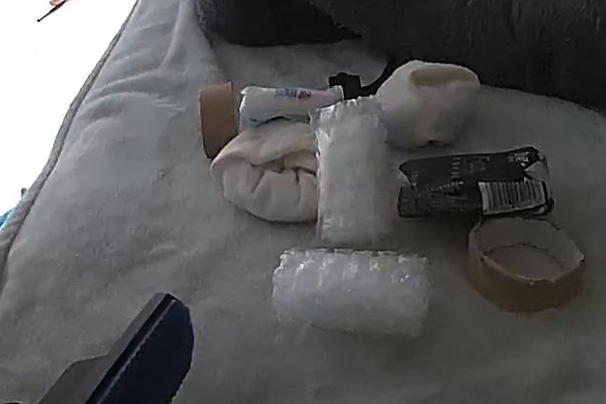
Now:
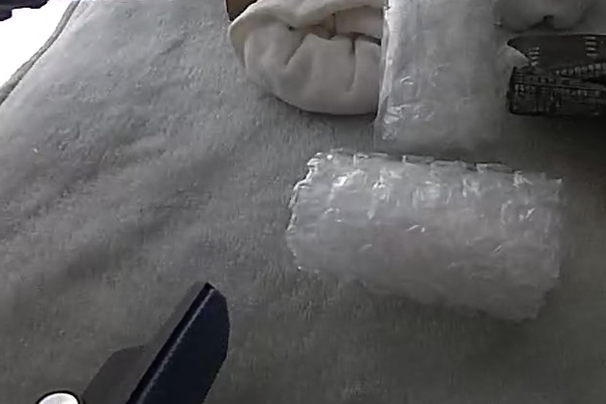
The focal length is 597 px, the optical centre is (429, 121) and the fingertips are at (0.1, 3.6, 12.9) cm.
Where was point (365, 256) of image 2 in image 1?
[317, 308]
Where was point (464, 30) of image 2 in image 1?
[367, 167]
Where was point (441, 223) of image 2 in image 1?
[359, 286]
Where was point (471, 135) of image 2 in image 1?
[375, 232]
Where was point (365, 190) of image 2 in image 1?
[315, 270]
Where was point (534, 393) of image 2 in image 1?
[425, 377]
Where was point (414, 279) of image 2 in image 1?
[345, 319]
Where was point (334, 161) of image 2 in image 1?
[295, 255]
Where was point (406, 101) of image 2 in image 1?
[335, 214]
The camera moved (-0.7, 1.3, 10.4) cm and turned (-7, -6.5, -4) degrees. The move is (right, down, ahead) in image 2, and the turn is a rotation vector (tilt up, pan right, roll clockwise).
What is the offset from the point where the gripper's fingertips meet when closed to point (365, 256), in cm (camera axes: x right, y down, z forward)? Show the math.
Same point in image 1: (317, 308)
Lens distortion: too large to triangulate
Estimated depth ≈ 13.0 cm
Right of the camera = (x - centre x) · depth / focal length = (365 - 429) · 13.0 / 597 = -1.4 cm
Down from the camera = (y - centre y) · depth / focal length = (256 - 121) · 13.0 / 597 = 2.9 cm
Offset = (right, down, depth) - fingertips = (-1.4, 2.9, 13.0) - (0.1, 3.6, 12.9) = (-1.5, -0.7, 0.1) cm
Between the fingers? yes
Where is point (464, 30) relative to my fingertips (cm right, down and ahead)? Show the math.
Same point in image 1: (367, 167)
Lens distortion: small
With the camera's turn undone = (367, 167) rotated by (7, 6.5, 4) degrees = (435, 92)
Shift in y = 92 - 30 = 62 px
Pixels from centre = 92 - 121 = -29 px
Depth = (focal length · move down - pixels from centre · move ahead) / shift = (597 · 1.3 - (-29) · 10.4) / 62 = (776.1 - (-301.6)) / 62 = 1077.7 / 62 = 17.4 cm
Right of the camera = (x - centre x) · depth / focal length = (464 - 429) · 17.4 / 597 = 1.0 cm
Down from the camera = (y - centre y) · depth / focal length = (30 - 121) · 17.4 / 597 = -2.7 cm
Offset = (right, down, depth) - fingertips = (1.0, -2.7, 17.4) - (0.1, 3.6, 12.9) = (0.9, -6.3, 4.5) cm
Between the fingers? no
